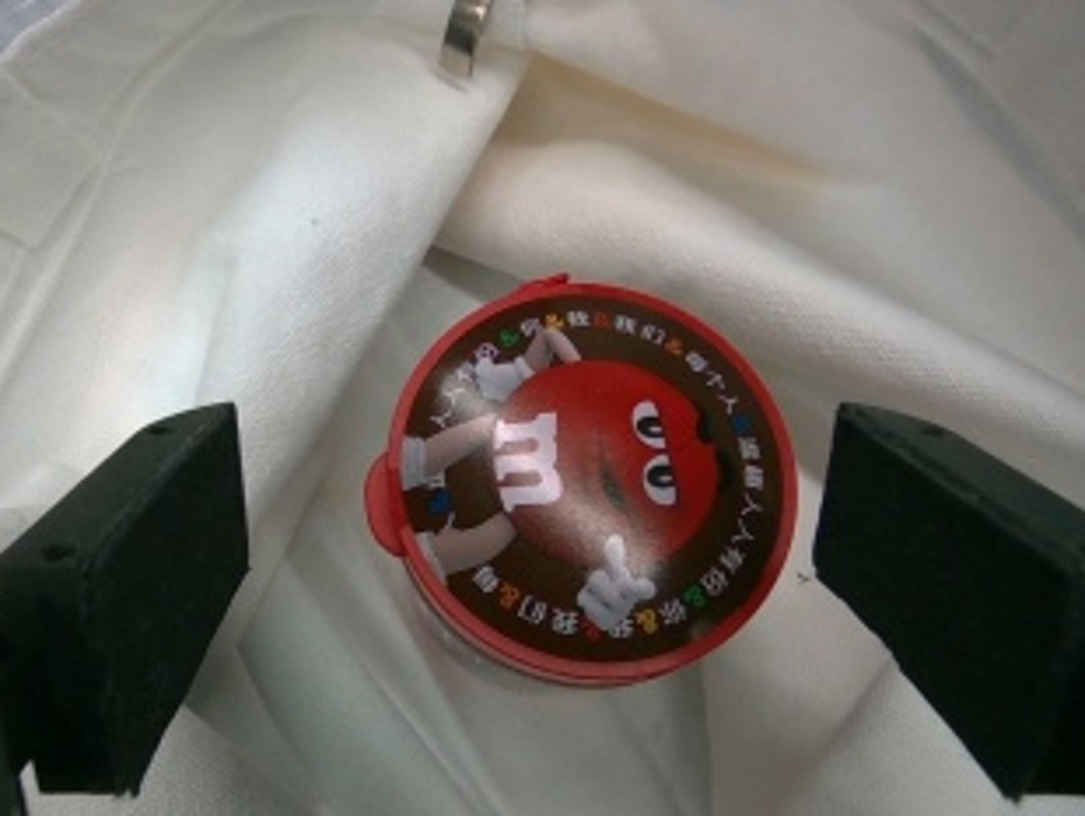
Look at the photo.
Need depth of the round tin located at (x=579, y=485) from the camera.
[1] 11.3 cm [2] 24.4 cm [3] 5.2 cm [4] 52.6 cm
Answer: 1
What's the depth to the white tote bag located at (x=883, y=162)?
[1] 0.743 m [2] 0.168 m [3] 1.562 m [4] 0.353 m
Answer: 2
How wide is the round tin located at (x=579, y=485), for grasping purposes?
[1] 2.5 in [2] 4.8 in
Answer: 1
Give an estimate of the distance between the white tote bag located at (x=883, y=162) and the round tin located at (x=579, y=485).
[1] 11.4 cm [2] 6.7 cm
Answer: 1
